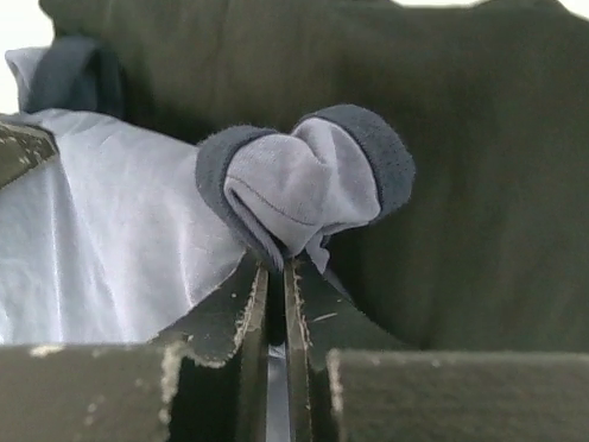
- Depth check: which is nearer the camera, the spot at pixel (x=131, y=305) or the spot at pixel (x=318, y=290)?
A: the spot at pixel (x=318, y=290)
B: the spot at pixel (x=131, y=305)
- A
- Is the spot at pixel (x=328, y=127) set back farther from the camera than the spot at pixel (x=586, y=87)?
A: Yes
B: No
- B
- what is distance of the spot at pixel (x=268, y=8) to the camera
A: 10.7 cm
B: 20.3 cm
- B
